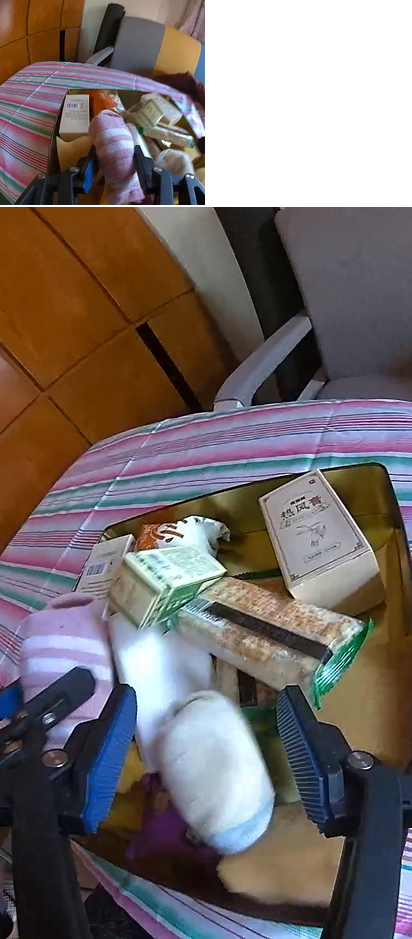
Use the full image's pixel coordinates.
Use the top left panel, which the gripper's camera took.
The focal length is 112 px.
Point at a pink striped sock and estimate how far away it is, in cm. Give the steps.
Pixel: (113, 142)
Edge pixels: (98, 162), (133, 153)
Apparent span = sqrt((133 - 98)^2 + (162 - 153)^2) = 36 px
Actual span: about 3.4 cm
Depth = focal length * actual span / apparent span = 112 * 3.4 / 36 = 10.6 cm
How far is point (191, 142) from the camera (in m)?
0.157
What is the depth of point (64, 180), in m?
0.062
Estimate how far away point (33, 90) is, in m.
0.282
